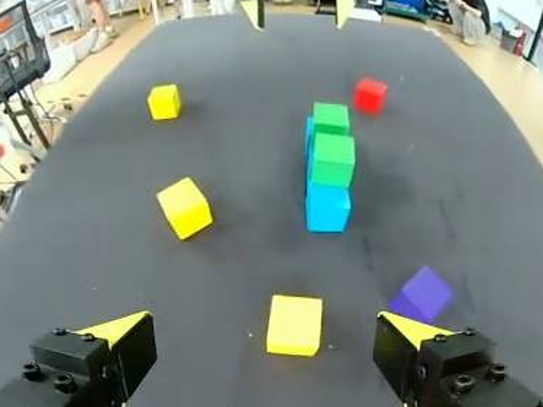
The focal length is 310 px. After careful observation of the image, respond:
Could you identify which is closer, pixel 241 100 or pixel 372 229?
pixel 372 229

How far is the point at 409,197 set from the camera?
0.266 meters

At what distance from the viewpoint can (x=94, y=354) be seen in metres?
0.062

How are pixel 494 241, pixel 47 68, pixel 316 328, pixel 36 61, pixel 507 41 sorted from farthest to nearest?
pixel 507 41, pixel 47 68, pixel 36 61, pixel 494 241, pixel 316 328

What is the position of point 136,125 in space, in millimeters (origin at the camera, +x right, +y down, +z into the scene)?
(-167, -97, 345)

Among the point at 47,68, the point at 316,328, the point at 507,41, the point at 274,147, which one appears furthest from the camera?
the point at 507,41

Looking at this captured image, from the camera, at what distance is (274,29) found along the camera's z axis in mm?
541

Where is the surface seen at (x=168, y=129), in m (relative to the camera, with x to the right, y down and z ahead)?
(-0.119, -0.086, 0.336)

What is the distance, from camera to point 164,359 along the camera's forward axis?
0.178 m

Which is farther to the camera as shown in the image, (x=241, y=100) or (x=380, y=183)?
(x=241, y=100)

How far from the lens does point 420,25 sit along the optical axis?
9.874 ft

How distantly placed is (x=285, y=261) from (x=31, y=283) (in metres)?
0.233

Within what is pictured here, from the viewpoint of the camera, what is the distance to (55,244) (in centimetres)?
23.6

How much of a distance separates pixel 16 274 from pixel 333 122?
0.326 metres

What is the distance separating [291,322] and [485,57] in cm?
383.6

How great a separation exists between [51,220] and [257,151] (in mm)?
227

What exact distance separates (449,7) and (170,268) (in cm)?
430.6

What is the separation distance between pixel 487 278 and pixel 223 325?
21.8 centimetres

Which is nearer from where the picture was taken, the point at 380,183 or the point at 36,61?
the point at 380,183

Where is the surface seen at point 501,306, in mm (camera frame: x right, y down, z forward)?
(191, 85, 190)

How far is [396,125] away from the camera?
0.337 metres

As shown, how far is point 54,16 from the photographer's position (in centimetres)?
297.3

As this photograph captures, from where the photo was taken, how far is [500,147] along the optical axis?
32.0cm
